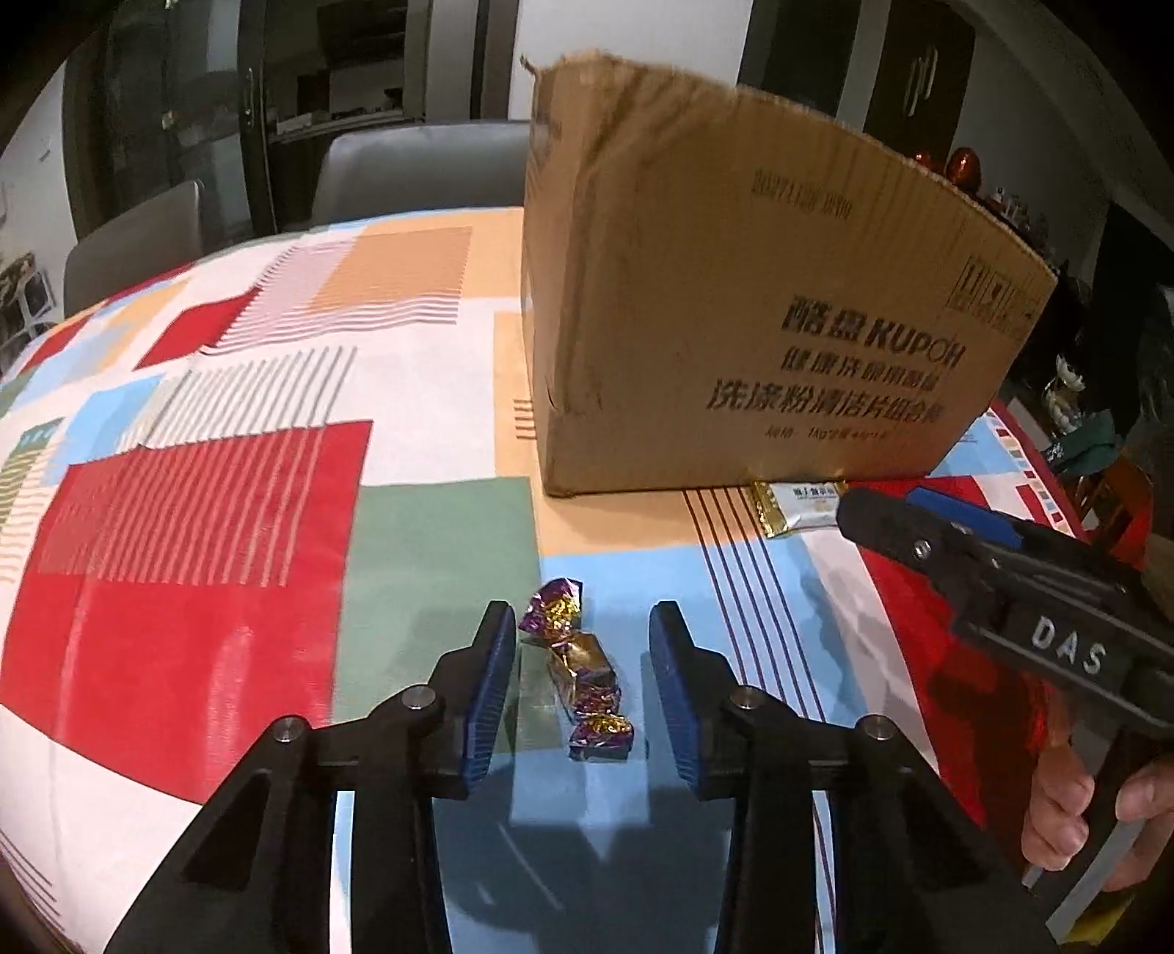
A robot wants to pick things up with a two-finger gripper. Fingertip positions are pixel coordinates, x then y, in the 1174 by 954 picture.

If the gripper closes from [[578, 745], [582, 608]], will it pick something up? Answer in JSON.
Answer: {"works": false, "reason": "too_narrow"}

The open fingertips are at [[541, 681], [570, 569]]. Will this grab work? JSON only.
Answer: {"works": false, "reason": "slips"}

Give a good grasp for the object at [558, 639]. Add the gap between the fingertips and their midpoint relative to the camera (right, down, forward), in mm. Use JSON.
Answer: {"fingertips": [[518, 688], [638, 655]], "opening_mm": 39, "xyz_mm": [-1, 52, 130]}

